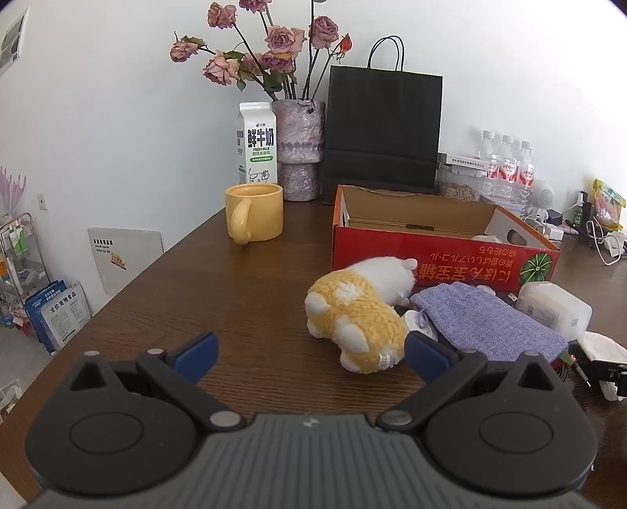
Would moving the gripper rightward in the image take it from the yellow mug seen at (255, 213) toward the yellow-and-white plush toy seen at (361, 309)?
[A] no
[B] yes
B
Sorting objects by depth in ascending order, with depth measured from the camera, which comes last, the yellow-and-white plush toy seen at (361, 309) or the yellow mug seen at (255, 213)?
[A] the yellow-and-white plush toy
[B] the yellow mug
B
